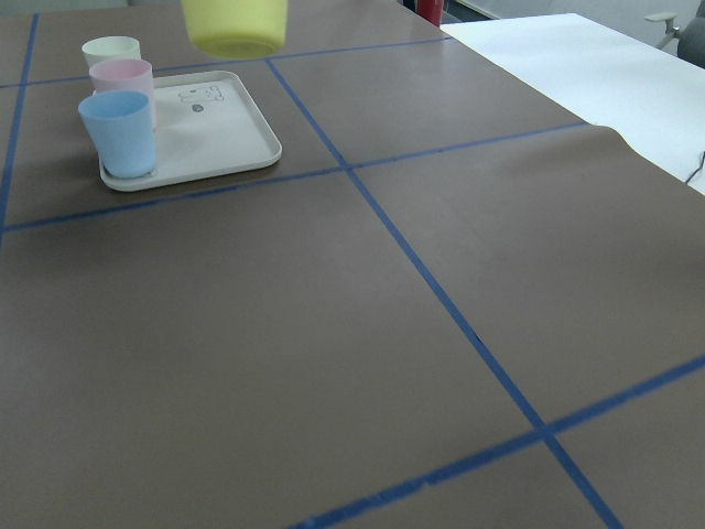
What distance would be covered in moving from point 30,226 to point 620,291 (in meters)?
0.616

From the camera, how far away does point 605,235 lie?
56.9 centimetres

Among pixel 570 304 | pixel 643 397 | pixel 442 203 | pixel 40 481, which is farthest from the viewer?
pixel 442 203

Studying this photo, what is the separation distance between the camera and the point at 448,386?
0.412 metres

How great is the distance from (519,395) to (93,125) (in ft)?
1.702

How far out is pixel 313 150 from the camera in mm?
688

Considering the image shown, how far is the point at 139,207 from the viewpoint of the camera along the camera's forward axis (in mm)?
578

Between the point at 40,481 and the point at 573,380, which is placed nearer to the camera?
the point at 40,481

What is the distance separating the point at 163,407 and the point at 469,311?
10.83 inches

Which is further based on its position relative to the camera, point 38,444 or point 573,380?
point 573,380

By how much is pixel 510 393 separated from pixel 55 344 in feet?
1.246

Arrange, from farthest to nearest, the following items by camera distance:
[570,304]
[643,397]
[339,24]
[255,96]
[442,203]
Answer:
[339,24]
[255,96]
[442,203]
[570,304]
[643,397]

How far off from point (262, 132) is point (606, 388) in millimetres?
529

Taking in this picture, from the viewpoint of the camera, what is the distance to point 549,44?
1.355 m

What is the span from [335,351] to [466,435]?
126 mm

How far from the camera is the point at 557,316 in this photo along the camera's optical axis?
47.3 centimetres

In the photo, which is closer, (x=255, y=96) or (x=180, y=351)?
(x=180, y=351)

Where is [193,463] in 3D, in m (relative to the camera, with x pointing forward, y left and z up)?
(0.356, 0.112, -0.140)

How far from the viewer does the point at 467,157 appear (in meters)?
0.690

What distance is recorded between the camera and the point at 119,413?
0.383 m

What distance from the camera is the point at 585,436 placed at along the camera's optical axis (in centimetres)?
38.2

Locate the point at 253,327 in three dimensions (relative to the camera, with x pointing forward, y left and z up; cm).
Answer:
(45.1, 8.8, -5.8)

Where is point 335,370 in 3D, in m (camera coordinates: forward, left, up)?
(0.419, 0.015, -0.089)
